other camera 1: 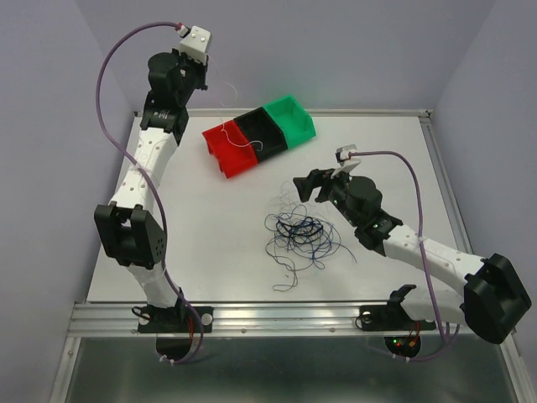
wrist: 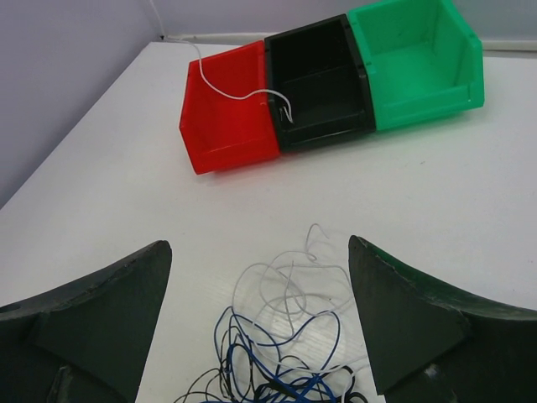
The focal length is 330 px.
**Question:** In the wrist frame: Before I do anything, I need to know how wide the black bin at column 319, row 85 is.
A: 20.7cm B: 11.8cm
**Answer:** B

